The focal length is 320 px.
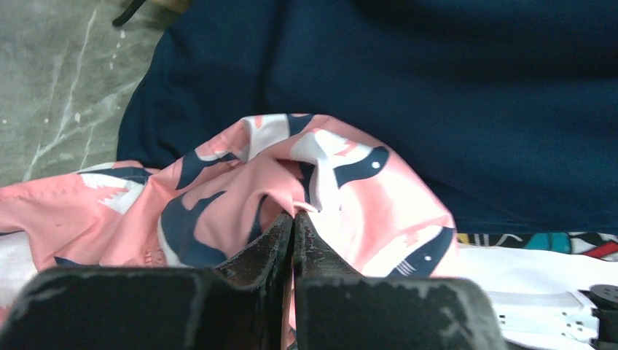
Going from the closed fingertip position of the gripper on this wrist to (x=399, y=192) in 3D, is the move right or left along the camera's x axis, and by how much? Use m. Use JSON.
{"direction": "right", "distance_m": 0.059}

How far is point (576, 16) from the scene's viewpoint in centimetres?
13.0

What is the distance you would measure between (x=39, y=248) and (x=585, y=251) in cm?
38.0

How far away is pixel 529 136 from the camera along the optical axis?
16.5cm

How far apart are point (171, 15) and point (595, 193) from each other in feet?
1.159

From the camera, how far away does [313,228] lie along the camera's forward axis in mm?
111

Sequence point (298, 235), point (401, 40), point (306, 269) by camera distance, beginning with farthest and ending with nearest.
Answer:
1. point (401, 40)
2. point (298, 235)
3. point (306, 269)

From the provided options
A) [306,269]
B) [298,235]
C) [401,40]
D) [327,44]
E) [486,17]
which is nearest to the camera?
[306,269]

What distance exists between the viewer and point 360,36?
0.692ft

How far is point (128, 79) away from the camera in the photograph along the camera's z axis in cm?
27.6

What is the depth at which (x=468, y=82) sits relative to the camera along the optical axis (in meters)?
0.175

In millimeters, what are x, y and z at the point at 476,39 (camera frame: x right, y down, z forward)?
(90, -73, 165)

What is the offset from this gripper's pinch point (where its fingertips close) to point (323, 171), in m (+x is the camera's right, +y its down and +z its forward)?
(0.014, -0.020, 0.011)

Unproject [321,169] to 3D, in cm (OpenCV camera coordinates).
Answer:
(0.7, -0.4, 16.0)

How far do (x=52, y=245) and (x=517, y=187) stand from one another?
1.008ft

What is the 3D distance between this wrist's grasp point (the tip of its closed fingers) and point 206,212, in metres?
0.057

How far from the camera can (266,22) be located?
235mm

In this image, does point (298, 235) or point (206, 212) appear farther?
point (206, 212)

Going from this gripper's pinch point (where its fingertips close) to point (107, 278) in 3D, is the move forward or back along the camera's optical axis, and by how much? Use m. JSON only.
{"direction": "back", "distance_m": 0.115}

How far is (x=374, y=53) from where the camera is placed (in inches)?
8.13

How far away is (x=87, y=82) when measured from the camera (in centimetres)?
25.4

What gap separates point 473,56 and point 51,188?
28.7cm

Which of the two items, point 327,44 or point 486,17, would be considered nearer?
point 486,17

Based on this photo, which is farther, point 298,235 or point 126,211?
point 126,211

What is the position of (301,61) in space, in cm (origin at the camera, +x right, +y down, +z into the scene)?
(-0.5, -8.6, 23.3)

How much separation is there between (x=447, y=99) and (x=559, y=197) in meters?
0.081

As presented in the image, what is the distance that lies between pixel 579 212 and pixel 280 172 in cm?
16.5
